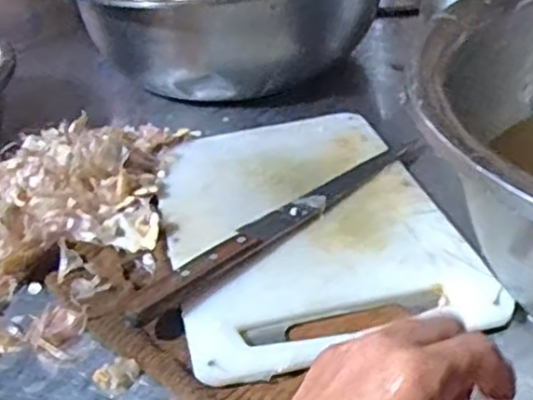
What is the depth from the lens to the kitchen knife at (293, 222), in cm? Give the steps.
Edges: (128, 318), (410, 143)
Actual span across the view ≈ 29.4 cm
Apparent span = √((410 - 128)² + (318 - 143)²) = 332 px
Focal length ≈ 680 px
Distance = focal length · actual span / apparent span = 680 · 29.4 / 332 = 60.2 cm
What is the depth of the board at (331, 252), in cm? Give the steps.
Edges: (191, 366), (513, 299)
Actual span across the view ≈ 30.1 cm
Apparent span = √((513 - 191)² + (366 - 299)²) = 329 px
Distance = focal length · actual span / apparent span = 680 · 30.1 / 329 = 62.2 cm
